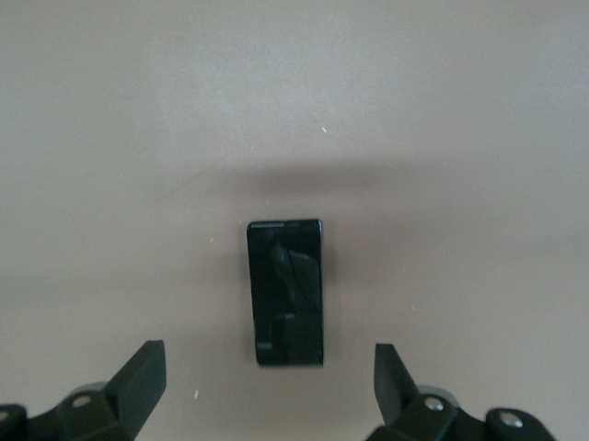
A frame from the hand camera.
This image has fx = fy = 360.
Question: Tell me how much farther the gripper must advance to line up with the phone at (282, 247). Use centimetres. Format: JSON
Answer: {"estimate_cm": 17.8}

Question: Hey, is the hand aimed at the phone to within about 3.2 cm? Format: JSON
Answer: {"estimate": true}

